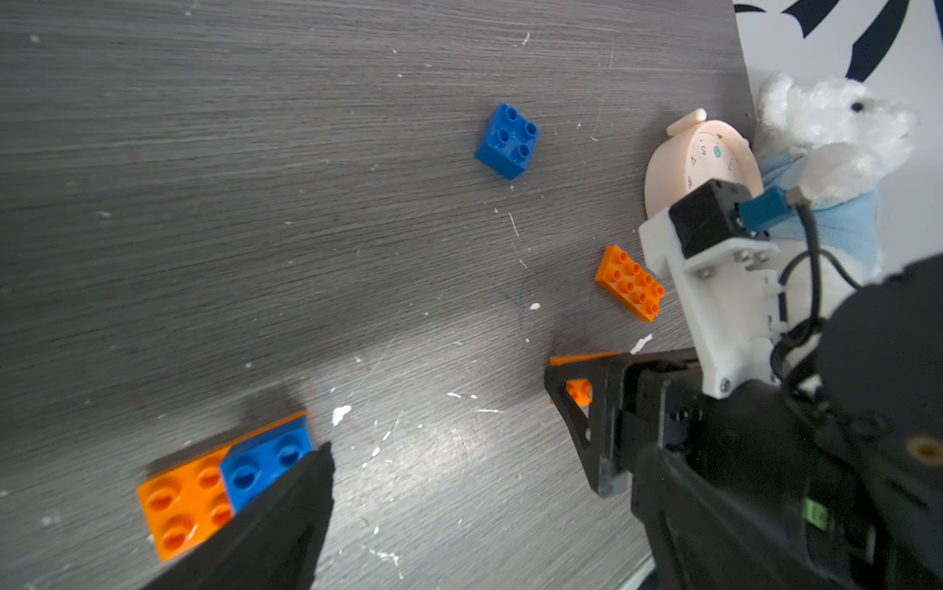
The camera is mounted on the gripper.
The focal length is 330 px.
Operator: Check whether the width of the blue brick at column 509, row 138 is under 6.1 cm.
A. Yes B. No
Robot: A. Yes
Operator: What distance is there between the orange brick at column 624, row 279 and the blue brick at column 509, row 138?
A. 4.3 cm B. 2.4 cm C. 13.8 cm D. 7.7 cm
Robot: C. 13.8 cm
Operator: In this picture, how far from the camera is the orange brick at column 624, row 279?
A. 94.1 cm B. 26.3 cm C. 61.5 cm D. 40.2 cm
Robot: B. 26.3 cm
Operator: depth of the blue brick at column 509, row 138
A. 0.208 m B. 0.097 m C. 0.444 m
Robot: A. 0.208 m
